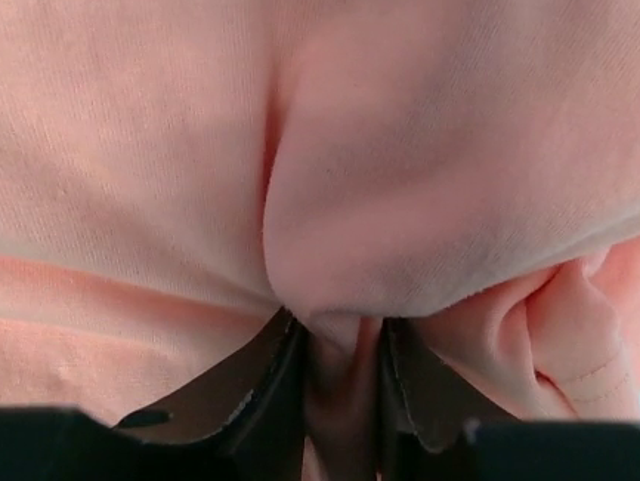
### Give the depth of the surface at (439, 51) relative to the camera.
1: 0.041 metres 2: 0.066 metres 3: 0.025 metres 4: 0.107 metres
4

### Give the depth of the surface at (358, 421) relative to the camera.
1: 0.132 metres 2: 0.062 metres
1

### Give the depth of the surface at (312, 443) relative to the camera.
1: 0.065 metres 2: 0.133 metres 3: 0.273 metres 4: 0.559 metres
2

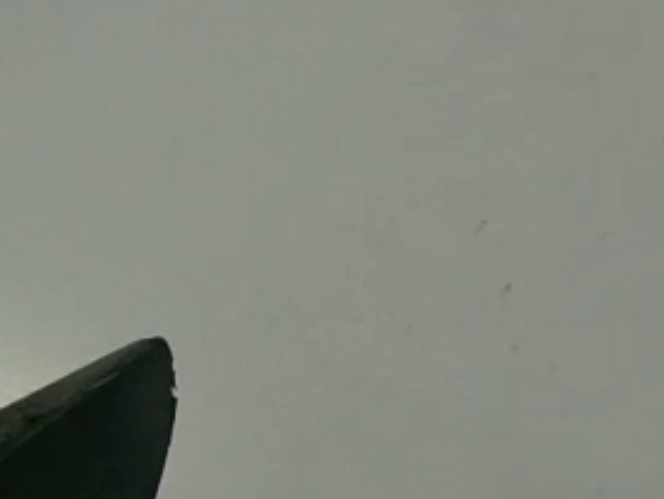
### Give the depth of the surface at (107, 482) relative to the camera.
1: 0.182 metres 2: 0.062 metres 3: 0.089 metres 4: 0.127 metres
4

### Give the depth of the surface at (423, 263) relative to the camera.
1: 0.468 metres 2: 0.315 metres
1

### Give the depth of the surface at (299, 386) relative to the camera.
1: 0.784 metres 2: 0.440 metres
2

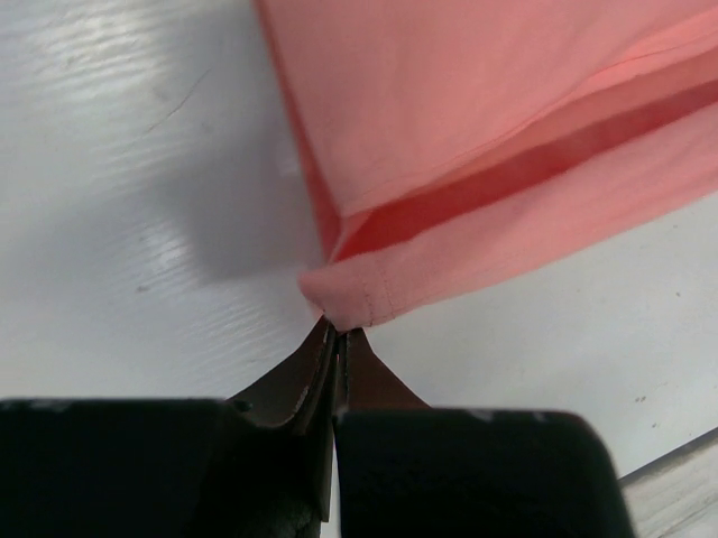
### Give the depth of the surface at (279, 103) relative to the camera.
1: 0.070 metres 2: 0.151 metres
2

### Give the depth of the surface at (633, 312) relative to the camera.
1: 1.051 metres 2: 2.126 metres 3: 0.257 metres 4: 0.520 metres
3

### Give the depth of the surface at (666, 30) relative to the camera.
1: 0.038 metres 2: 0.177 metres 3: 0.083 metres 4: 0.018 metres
2

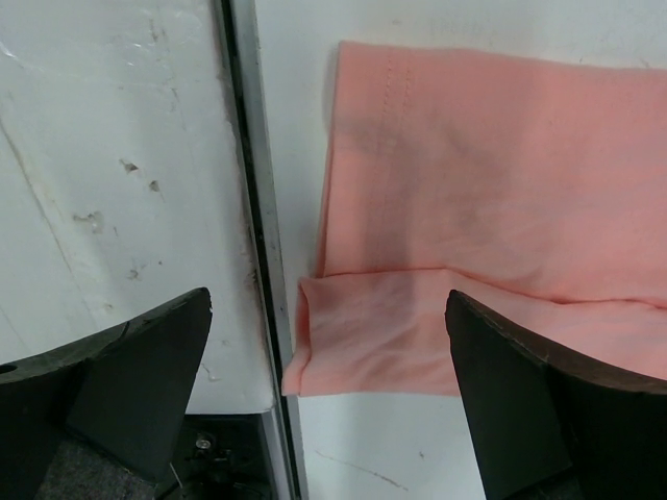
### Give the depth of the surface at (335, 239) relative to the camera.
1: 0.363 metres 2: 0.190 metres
2

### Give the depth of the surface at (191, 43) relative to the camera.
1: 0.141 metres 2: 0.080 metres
1

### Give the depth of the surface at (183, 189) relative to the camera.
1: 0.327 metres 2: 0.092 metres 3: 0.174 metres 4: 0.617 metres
3

